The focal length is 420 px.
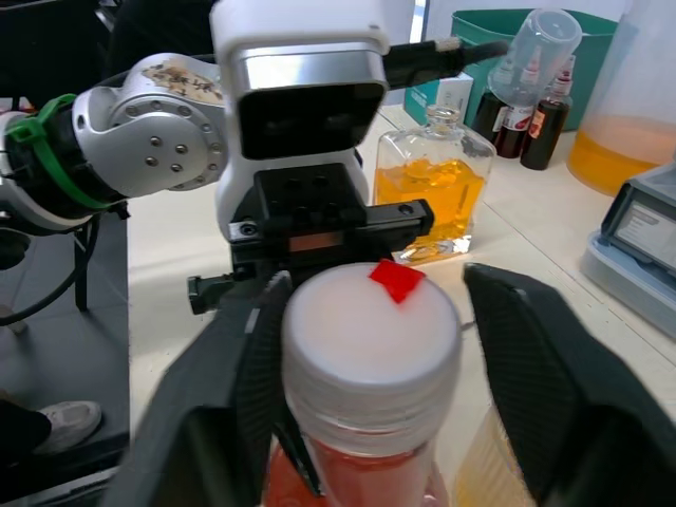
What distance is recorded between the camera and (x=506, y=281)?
0.281 ft

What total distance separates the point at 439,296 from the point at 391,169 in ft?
0.909

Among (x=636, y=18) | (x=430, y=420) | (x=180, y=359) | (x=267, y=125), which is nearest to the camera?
(x=180, y=359)

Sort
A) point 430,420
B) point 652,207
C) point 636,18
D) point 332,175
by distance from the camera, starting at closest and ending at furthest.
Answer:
point 430,420 → point 332,175 → point 652,207 → point 636,18

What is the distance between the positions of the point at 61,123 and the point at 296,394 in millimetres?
180

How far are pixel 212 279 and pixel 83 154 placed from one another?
0.101m

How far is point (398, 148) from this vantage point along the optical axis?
0.345 metres

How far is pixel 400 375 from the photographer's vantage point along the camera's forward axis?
0.077 metres

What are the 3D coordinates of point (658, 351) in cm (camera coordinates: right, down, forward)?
(26.2, 8.1, 33.1)

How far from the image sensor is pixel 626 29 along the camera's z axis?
45.7 centimetres

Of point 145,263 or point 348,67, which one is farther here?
point 145,263

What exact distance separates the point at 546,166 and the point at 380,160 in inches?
12.77

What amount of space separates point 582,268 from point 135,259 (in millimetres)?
423

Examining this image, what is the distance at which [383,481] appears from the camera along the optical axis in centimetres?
9.6

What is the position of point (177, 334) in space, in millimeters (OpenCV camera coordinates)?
(-120, 63, 315)

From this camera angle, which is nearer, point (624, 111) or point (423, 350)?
point (423, 350)

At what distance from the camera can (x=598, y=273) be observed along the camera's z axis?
0.380 m

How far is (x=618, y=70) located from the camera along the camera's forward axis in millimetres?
471

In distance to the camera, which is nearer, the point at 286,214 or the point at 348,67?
the point at 348,67

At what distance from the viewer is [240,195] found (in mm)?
145

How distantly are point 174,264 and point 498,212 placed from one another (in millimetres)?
350

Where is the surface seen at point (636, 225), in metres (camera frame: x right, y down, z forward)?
(0.268, -0.023, 0.364)

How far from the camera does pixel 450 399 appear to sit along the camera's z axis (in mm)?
90
